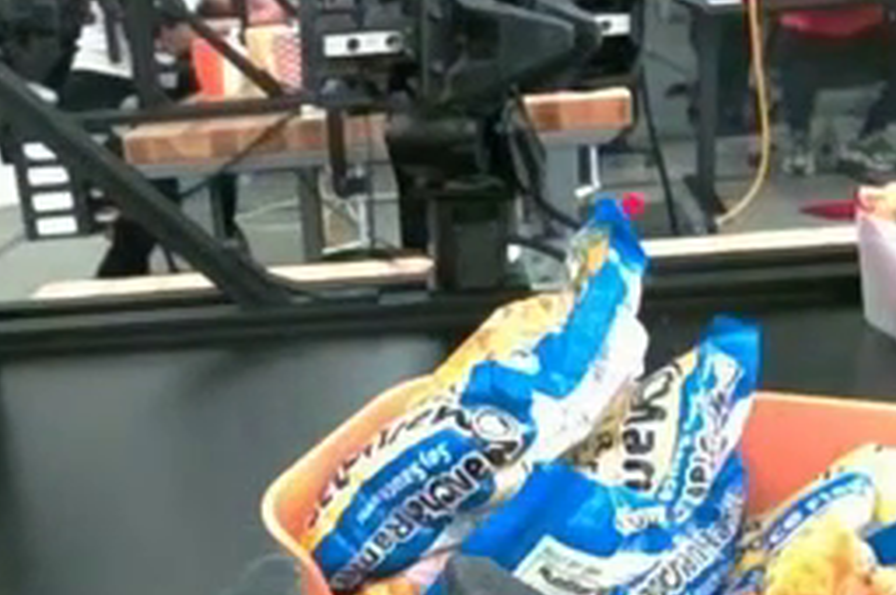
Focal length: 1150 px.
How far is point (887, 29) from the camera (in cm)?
420.0
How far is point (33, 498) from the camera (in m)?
0.556
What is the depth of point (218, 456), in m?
0.580
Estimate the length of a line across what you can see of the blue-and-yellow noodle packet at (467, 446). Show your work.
True size ≈ 13.1 cm
Opposite edges: (330, 586), (642, 269)
Size in pixels = sqrt((642 - 330)^2 + (586 - 269)^2) = 445 px
